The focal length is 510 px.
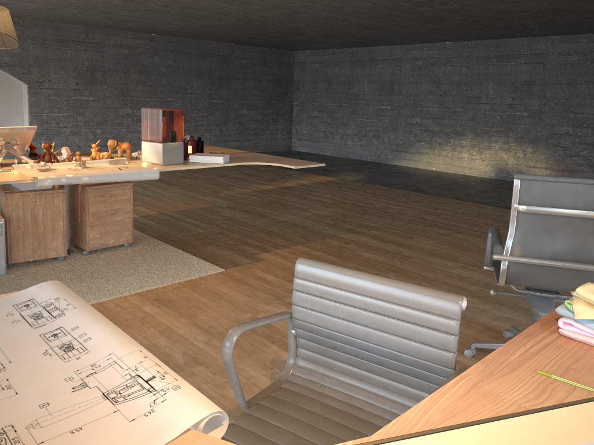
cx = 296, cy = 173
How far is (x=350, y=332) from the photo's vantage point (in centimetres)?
139

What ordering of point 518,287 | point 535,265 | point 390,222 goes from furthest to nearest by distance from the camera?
point 390,222 > point 518,287 > point 535,265

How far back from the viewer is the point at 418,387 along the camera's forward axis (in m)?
1.33

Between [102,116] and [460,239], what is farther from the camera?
[102,116]

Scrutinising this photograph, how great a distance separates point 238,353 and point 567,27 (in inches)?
294

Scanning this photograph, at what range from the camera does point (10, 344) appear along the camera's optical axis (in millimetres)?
1174

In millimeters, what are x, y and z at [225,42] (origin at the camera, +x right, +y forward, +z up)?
(-1645, 11756, 2993)

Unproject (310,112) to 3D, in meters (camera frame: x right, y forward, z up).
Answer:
(0.35, 13.13, 1.56)

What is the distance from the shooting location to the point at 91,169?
382 cm

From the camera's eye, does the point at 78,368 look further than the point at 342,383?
No

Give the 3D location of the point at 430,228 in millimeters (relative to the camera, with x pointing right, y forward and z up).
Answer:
(1405, 5402, -589)

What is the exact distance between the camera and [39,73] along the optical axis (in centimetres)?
919

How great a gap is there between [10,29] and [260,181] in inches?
190

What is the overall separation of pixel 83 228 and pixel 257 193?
10.3ft

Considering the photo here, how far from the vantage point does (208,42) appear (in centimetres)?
1153

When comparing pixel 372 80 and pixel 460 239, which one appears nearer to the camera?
pixel 460 239

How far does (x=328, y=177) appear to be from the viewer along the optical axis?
872 centimetres

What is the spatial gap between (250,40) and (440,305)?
10.6m

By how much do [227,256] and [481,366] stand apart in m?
3.25

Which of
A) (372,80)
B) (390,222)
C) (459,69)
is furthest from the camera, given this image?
(372,80)

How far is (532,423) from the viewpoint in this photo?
1.04 feet

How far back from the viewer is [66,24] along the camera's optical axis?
30.9 feet

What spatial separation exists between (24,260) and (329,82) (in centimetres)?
968
